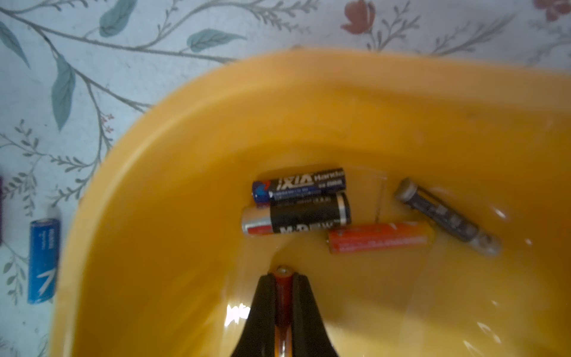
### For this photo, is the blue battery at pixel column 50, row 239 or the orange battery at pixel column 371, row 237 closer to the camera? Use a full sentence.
The blue battery at pixel column 50, row 239 and the orange battery at pixel column 371, row 237 differ in depth, and the closer of them is the orange battery.

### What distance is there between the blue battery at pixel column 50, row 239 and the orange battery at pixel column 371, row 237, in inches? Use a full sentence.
From the blue battery at pixel column 50, row 239 to the orange battery at pixel column 371, row 237 it is 6.9in.

